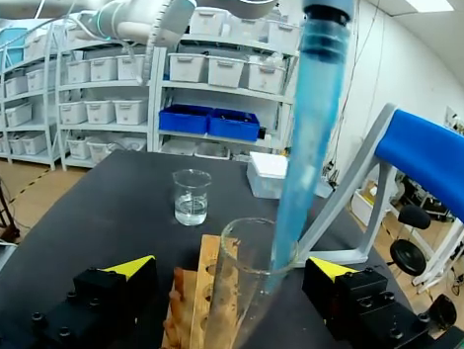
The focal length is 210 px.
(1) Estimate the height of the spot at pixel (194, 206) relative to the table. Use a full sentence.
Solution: Relative to the table, the height of the spot at pixel (194, 206) is 1.6 in.
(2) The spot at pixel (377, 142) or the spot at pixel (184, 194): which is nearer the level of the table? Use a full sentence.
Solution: Of the spot at pixel (377, 142) and the spot at pixel (184, 194), the spot at pixel (184, 194) is lower.
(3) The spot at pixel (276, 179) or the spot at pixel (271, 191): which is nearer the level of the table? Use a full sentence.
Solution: Of the spot at pixel (276, 179) and the spot at pixel (271, 191), the spot at pixel (271, 191) is lower.
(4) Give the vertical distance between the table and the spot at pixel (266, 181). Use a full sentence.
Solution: The spot at pixel (266, 181) is 1.7 in above the table.
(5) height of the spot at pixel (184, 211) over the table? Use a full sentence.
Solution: Relative to the table, the height of the spot at pixel (184, 211) is 1.1 in.
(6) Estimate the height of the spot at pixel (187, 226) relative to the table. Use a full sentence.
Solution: The spot at pixel (187, 226) is 0.0 in above the table.
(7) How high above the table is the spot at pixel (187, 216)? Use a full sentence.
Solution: The spot at pixel (187, 216) is 0.8 in above the table.
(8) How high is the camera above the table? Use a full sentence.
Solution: The lens's height over the table is 9.6 in.
